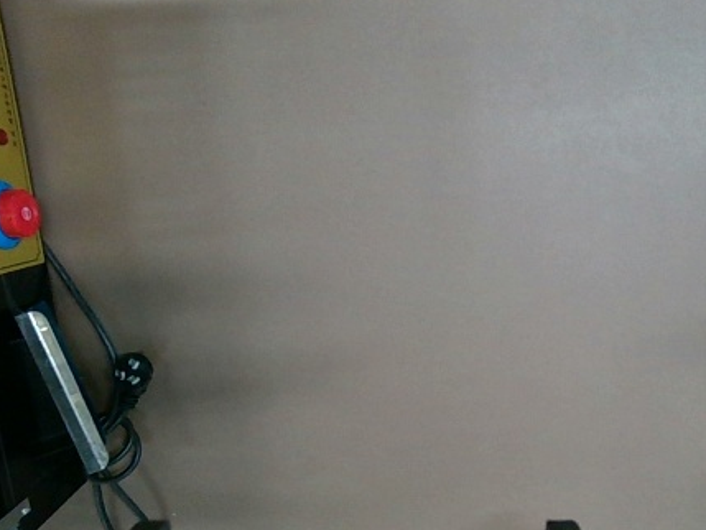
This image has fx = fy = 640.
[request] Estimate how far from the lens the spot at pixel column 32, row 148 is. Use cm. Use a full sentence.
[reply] The camera is separated from the spot at pixel column 32, row 148 by 60.1 centimetres.
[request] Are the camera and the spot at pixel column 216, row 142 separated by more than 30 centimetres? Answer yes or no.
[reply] Yes
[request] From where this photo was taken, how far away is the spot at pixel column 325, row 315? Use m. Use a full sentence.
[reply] The distance from the camera to the spot at pixel column 325, row 315 is 0.605 metres.
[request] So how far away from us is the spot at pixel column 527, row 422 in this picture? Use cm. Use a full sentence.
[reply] From where the picture was taken, the spot at pixel column 527, row 422 is about 60.2 centimetres away.
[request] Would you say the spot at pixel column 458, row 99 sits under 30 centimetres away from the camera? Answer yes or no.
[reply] No
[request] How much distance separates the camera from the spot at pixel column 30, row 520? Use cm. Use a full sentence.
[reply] In camera coordinates, the spot at pixel column 30, row 520 has a depth of 53.5 centimetres.
